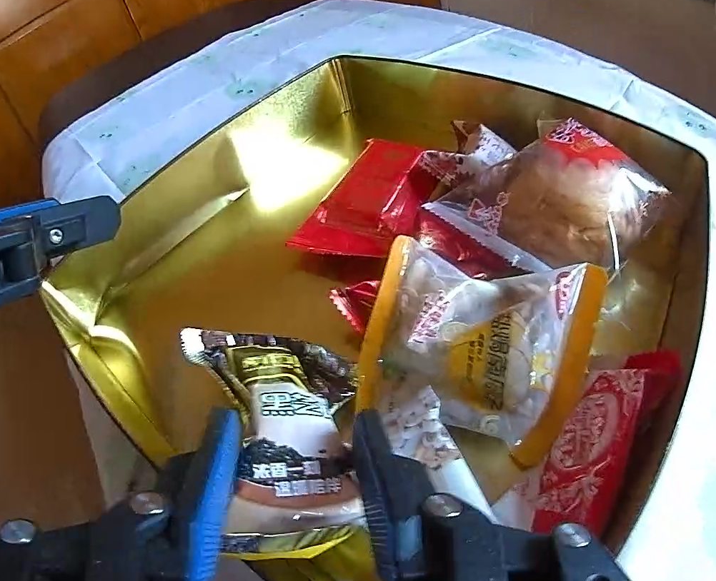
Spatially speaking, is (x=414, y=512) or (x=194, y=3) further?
(x=194, y=3)

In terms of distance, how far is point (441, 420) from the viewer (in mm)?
162

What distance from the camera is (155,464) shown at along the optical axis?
0.12 m

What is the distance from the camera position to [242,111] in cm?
26.9

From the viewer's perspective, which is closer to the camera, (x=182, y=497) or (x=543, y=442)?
(x=182, y=497)

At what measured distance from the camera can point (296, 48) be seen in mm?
479

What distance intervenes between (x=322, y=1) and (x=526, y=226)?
673 mm

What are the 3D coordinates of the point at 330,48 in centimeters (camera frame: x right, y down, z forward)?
(-2.4, -28.4, 45.9)

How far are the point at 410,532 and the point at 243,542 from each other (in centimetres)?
4.7

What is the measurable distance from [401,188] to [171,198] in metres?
0.14

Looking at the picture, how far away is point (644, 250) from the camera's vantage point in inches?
8.21

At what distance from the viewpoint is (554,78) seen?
0.35 meters

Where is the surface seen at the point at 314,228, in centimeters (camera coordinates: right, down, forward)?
(-2.3, -3.3, 23.3)

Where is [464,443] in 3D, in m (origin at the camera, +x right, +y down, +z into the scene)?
(0.043, 0.059, 0.163)

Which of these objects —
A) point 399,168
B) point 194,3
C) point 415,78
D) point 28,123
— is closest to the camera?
point 399,168

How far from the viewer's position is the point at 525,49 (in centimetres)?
39.9

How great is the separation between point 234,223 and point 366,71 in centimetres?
15.6

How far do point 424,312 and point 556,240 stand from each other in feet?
0.24

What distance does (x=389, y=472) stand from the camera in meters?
0.09

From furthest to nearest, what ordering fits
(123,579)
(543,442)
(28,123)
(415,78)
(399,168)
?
(28,123) > (415,78) > (399,168) > (543,442) > (123,579)

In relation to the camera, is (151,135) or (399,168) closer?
(399,168)

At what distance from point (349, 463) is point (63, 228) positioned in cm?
12.3

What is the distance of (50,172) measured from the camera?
0.42 metres
